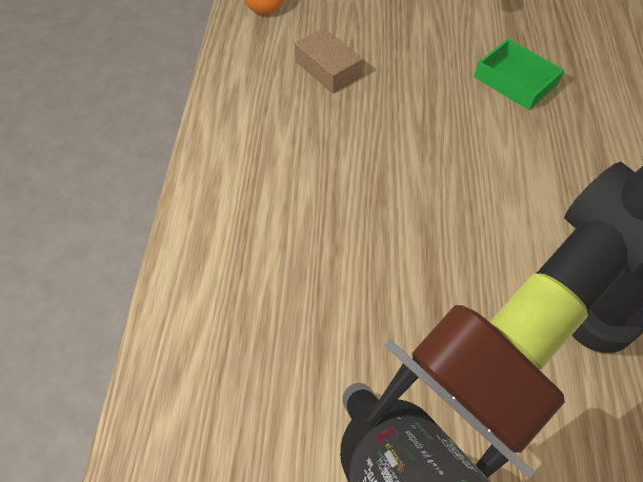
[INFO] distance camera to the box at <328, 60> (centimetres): 76.7
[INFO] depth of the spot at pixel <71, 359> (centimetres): 142.0
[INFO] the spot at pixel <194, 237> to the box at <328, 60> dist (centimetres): 30.2
